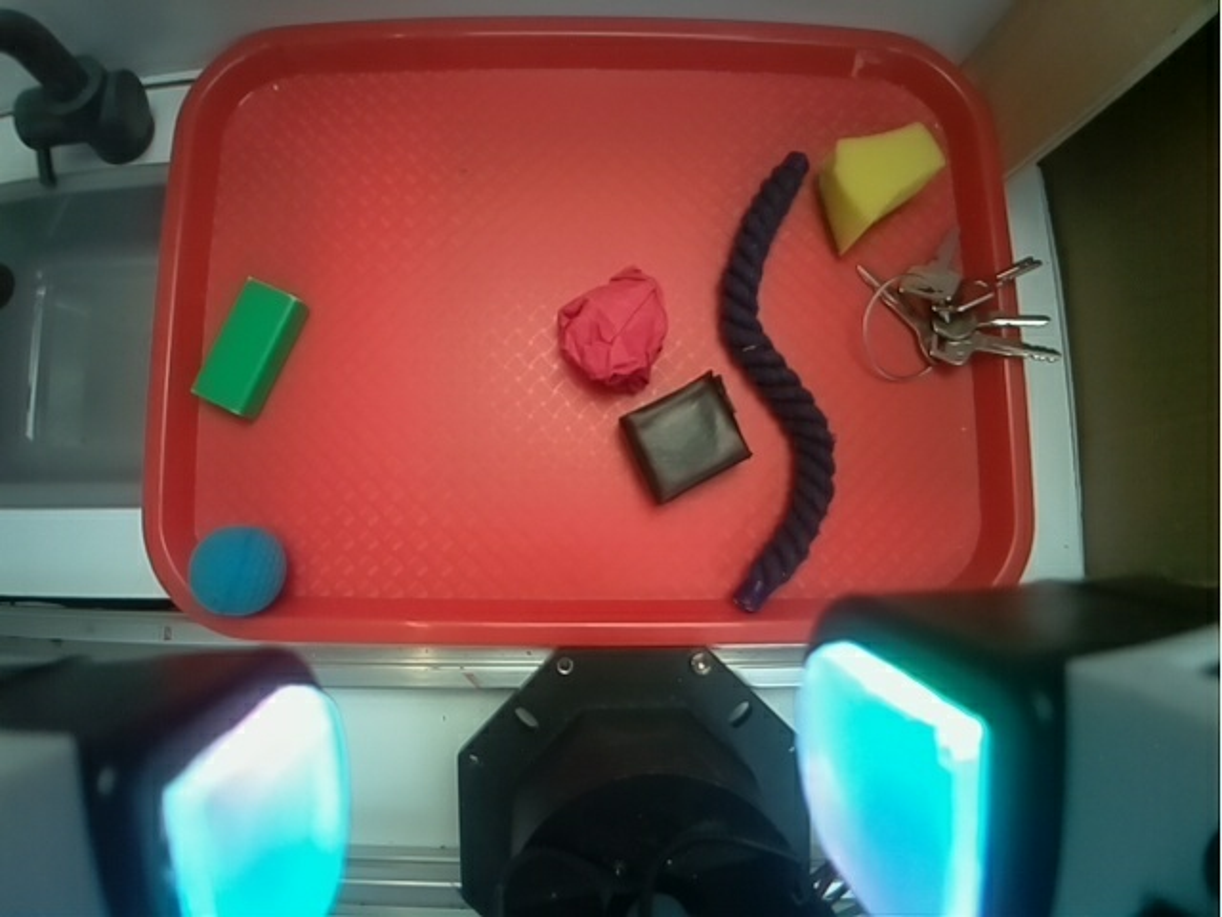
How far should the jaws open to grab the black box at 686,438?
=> 4.8 centimetres
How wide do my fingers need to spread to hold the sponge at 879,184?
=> 4.0 centimetres
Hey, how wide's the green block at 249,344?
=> 3.5 centimetres
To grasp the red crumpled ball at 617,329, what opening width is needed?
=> 4.9 centimetres
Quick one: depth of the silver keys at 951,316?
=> 29.4 centimetres
